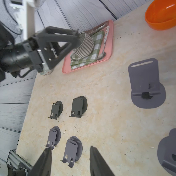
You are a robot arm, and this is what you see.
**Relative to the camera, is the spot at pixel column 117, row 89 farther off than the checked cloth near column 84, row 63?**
Nope.

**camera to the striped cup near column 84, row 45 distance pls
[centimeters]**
45 centimeters.

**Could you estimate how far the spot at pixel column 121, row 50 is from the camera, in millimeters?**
433 millimeters.

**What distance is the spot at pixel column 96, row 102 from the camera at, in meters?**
0.41 meters.

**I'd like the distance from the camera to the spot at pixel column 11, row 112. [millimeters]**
662 millimeters.

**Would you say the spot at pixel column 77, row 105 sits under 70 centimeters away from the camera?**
Yep.

